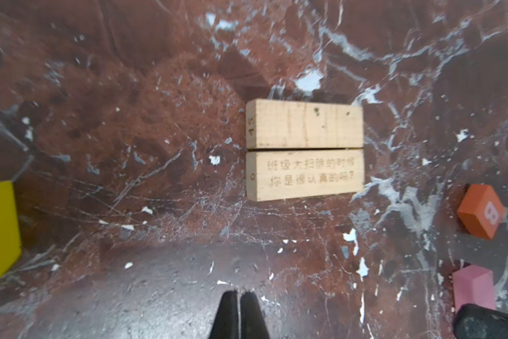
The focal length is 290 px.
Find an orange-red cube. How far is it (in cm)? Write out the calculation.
Location: (480, 211)
Edge pixels: (461, 201), (501, 220)
Size in the image = √((501 − 461)² + (220 − 201)²) = 44 px
True size ≈ 3.6 cm
Distance from the camera = focal length × true size ÷ size in the image = 290 × 3.6 ÷ 44 = 23.7 cm
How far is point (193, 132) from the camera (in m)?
0.157
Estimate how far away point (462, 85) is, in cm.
25.0
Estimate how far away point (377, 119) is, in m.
0.209
